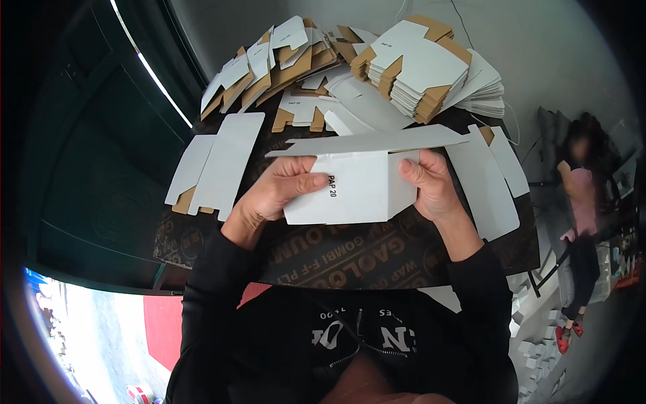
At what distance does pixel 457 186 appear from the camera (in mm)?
369

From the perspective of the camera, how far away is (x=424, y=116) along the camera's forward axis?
1.074 ft

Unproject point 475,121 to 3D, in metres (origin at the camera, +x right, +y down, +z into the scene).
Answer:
(0.395, -0.232, 0.446)

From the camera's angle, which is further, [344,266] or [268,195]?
[344,266]

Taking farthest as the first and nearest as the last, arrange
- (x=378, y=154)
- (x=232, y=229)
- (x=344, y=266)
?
(x=344, y=266), (x=232, y=229), (x=378, y=154)

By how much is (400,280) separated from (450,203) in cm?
15.3

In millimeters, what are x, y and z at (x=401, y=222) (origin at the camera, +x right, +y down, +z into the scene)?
(117, 31, 348)

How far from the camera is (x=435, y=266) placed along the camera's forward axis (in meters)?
0.32

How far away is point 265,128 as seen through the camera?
410 millimetres

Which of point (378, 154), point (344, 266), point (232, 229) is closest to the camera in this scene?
point (378, 154)

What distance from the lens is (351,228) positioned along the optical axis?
0.35 meters

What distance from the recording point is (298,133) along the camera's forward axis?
41.1cm

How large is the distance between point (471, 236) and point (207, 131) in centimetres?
59.2

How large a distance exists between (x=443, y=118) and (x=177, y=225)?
0.69m

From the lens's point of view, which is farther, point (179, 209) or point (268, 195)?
point (179, 209)

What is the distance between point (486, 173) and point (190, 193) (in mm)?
622

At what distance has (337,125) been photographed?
37.4 cm

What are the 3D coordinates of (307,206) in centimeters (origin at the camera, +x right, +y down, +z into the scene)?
(-3.4, 0.2, 26.1)

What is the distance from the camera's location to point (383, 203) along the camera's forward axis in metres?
0.25

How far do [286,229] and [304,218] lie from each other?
0.302ft

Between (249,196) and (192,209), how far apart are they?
20.5 centimetres

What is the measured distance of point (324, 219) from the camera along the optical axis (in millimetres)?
268
